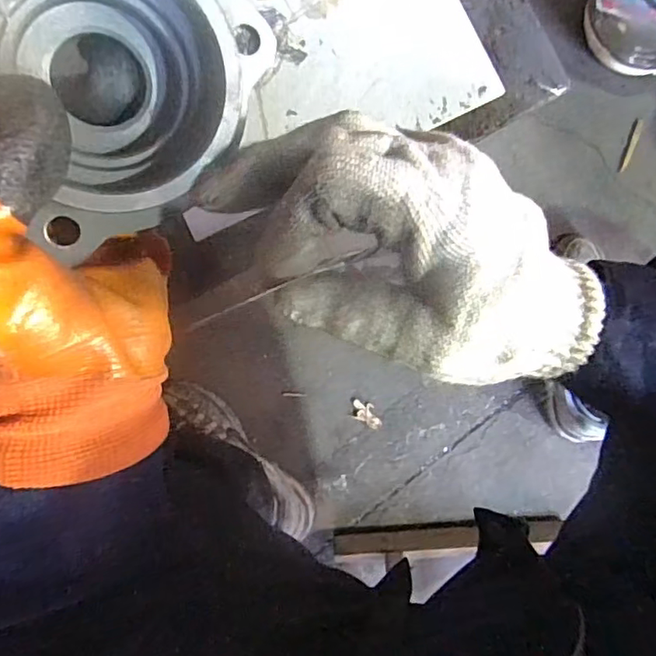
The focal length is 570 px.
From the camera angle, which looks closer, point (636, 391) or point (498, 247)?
point (498, 247)

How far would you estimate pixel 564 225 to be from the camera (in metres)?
0.794

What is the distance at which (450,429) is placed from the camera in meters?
0.783

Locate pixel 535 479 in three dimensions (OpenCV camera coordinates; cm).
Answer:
(28.9, 20.9, 78.5)

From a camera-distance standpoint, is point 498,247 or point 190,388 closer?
point 498,247

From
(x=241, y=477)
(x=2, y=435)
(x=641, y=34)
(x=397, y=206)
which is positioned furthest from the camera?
(x=641, y=34)

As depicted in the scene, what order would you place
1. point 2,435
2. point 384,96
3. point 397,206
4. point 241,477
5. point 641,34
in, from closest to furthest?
point 397,206 → point 2,435 → point 241,477 → point 384,96 → point 641,34

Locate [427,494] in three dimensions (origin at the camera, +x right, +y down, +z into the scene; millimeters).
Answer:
(140, 228, 789)

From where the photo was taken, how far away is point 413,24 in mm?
491

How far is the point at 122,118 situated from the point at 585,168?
74.8 cm

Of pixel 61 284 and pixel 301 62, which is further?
pixel 301 62

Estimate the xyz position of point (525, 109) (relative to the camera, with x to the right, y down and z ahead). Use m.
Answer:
(0.183, -0.200, 0.499)

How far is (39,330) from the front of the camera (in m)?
0.176

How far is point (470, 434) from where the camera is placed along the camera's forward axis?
2.570 feet

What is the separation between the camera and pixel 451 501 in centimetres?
79.2

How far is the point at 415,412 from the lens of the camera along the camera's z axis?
0.780m

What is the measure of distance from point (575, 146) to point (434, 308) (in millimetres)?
734

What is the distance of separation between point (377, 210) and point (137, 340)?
0.100 m

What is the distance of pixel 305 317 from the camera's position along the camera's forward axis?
7.81 inches

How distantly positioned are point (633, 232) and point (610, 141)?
13.8 centimetres

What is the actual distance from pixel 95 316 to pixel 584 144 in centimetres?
79.4

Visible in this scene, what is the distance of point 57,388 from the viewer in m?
0.189

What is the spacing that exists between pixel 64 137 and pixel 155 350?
82mm
